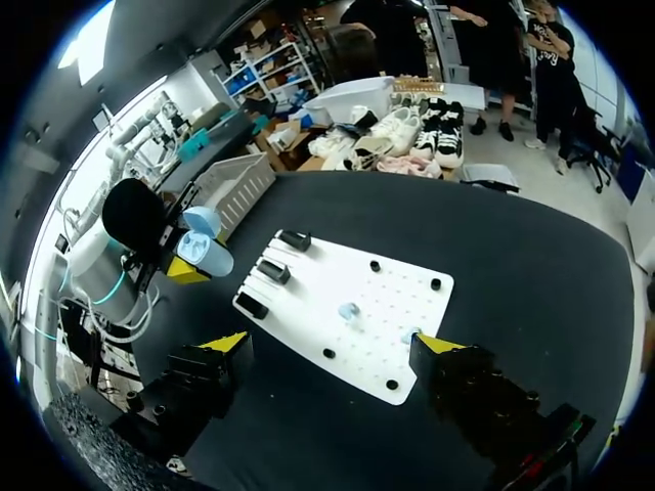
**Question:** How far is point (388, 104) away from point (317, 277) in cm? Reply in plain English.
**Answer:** Estimated: 111.4 cm.

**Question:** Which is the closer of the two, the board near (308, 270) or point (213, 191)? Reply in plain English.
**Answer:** That's the board near (308, 270).

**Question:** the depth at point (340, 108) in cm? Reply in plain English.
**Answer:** It's roughly 101.4 cm from the lens.

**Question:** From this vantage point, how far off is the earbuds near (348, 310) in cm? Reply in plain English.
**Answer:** The camera is 22.4 cm from the earbuds near (348, 310).

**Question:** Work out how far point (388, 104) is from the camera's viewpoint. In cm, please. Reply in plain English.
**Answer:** About 93.3 cm from the camera.

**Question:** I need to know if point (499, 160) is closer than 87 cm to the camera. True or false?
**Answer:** False.

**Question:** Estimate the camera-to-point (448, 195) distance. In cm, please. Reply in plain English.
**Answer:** I'd say 30.1 cm.

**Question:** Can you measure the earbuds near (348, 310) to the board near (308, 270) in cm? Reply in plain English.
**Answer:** Close to 10.7 cm.

